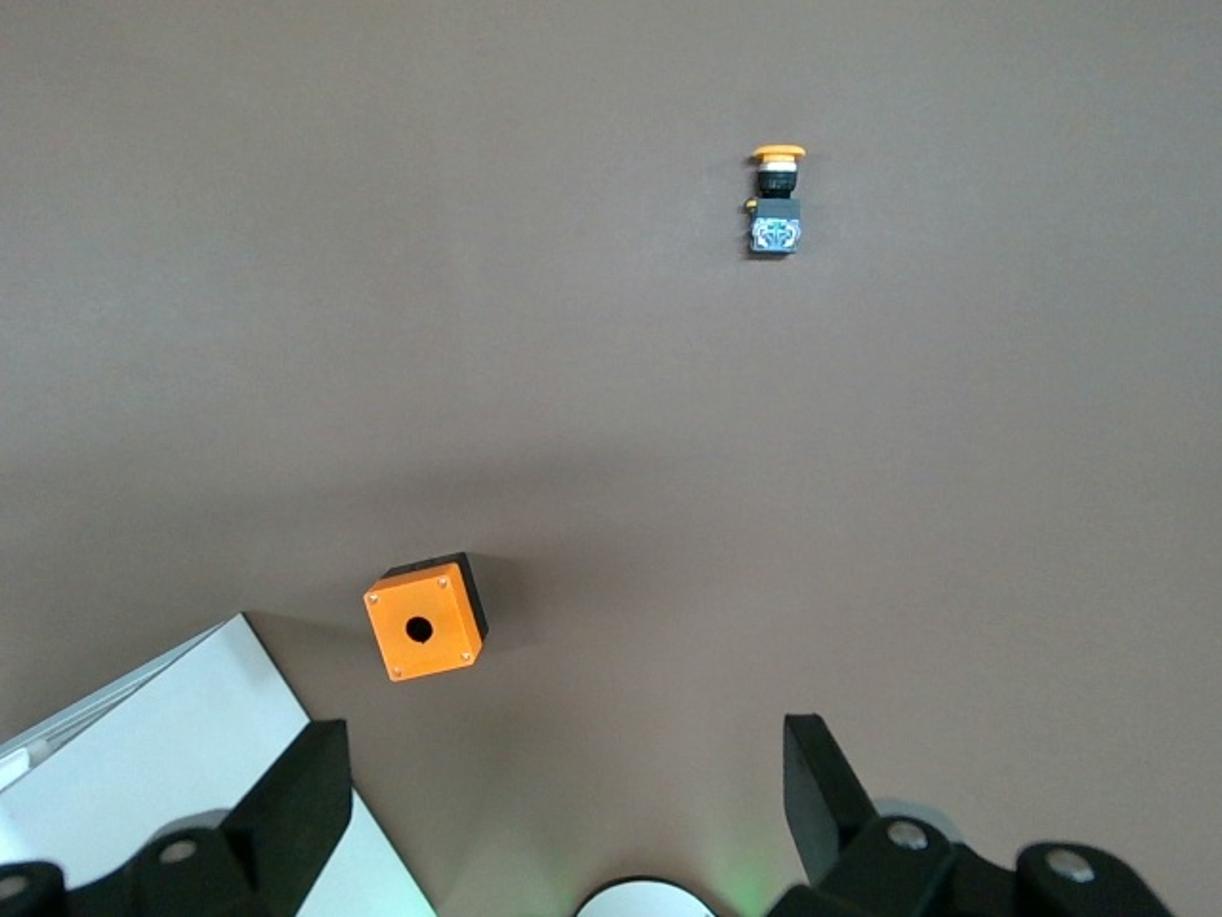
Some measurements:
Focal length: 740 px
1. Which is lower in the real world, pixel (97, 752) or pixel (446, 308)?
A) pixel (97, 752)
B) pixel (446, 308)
B)
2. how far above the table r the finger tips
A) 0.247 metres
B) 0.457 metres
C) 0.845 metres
B)
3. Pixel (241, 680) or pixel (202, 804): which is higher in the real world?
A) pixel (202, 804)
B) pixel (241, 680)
A)
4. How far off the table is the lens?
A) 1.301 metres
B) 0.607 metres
B)
